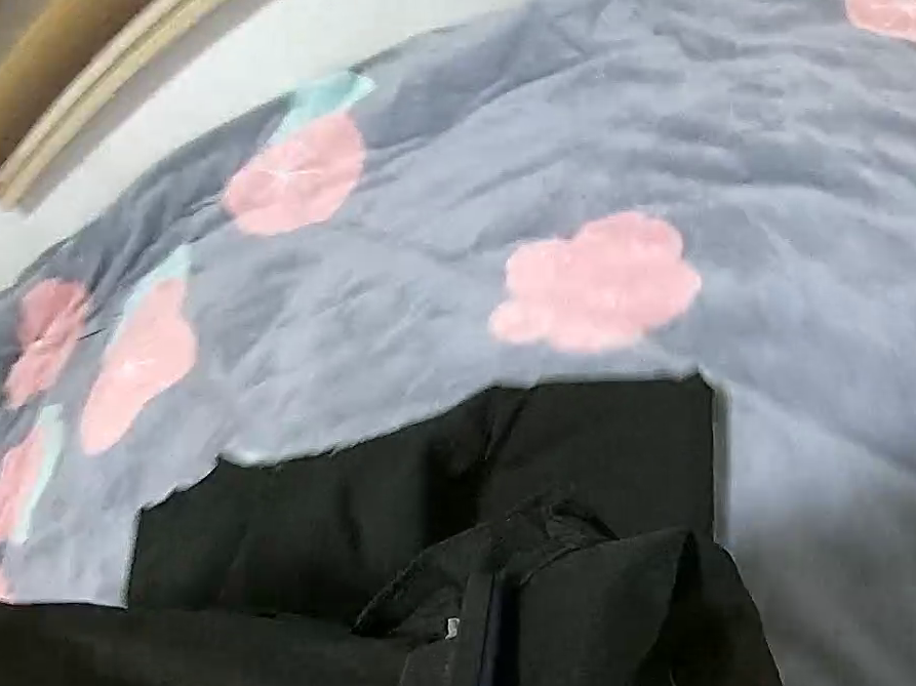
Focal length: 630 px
Prompt: If the image were mirrored left to right before planning, on which side, left or right, would the large pink flower at column 598, row 288 appear?
Response: left

Prompt: Should the camera swing right or left to bring the large pink flower at column 598, row 288 toward the centre of the view?
Response: right

